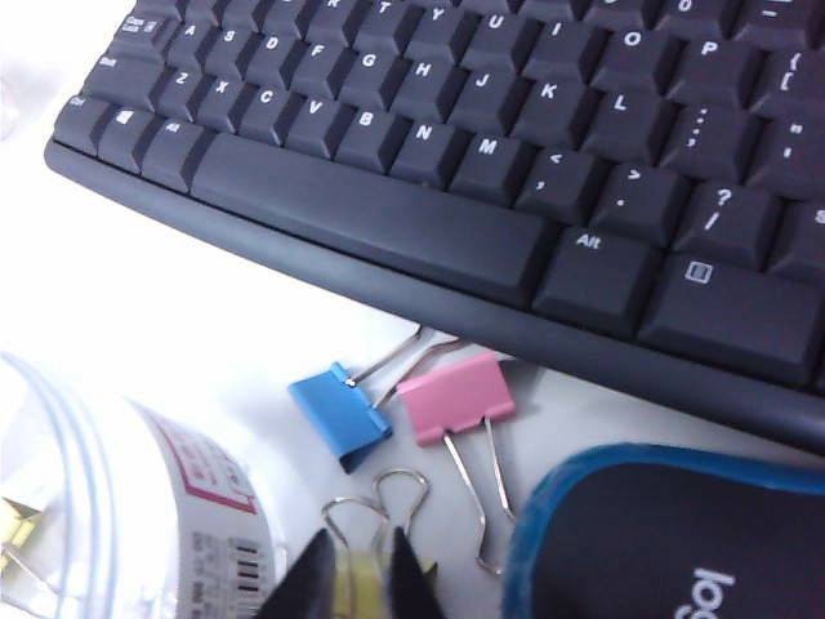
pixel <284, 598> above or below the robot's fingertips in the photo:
Below.
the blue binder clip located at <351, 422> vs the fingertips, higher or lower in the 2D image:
Higher.
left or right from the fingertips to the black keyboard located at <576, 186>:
Right.
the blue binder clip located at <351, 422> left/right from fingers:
Left by 0.9 centimetres.
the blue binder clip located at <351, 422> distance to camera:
14.7 centimetres.
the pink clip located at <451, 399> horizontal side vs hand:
Right.
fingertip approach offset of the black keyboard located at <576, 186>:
7.5 centimetres.
